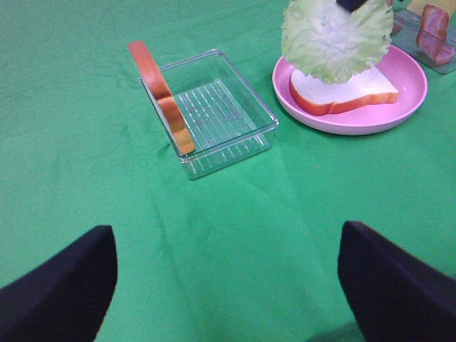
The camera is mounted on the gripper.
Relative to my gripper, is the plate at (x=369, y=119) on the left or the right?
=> right
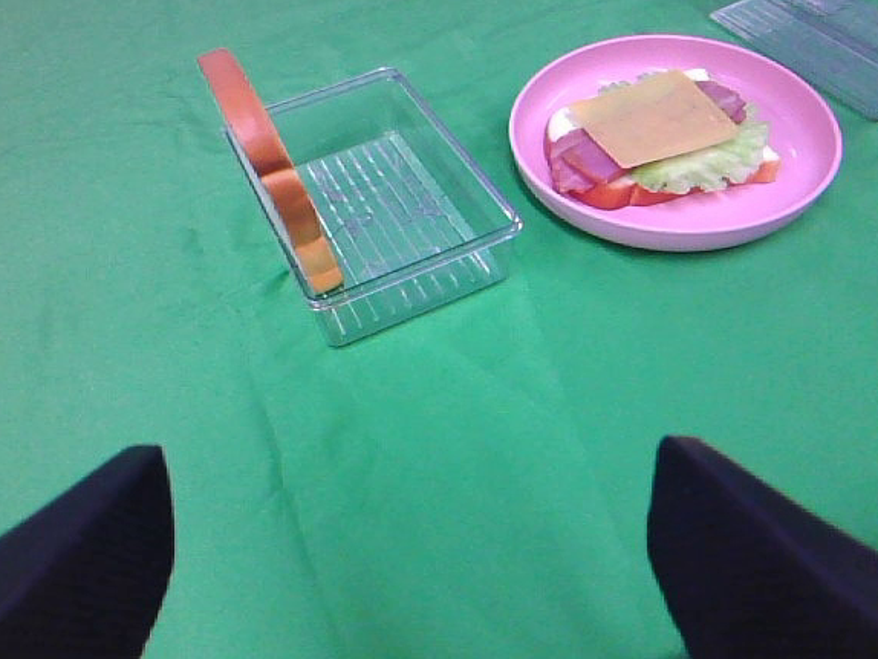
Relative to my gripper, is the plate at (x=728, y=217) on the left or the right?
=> right
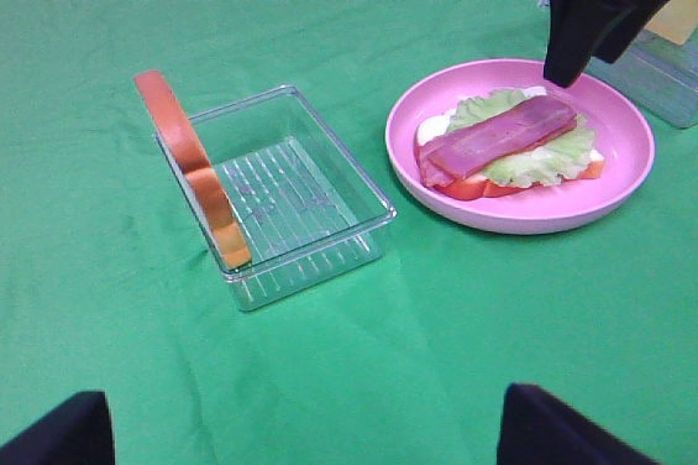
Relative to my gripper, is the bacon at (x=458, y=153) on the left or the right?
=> right
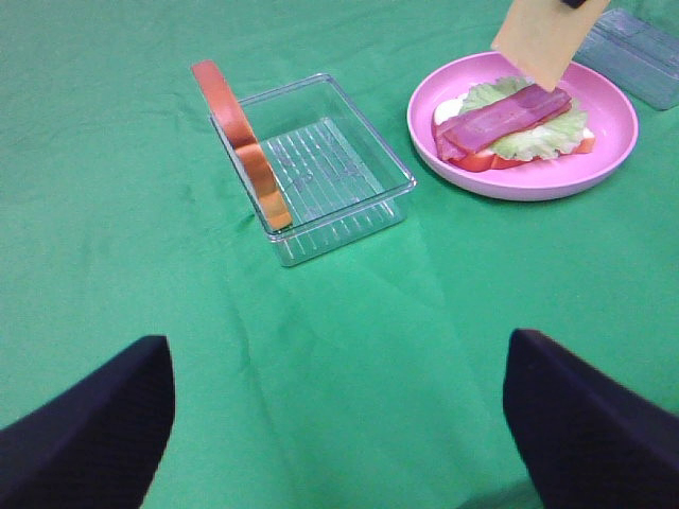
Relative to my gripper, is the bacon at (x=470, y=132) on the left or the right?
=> right
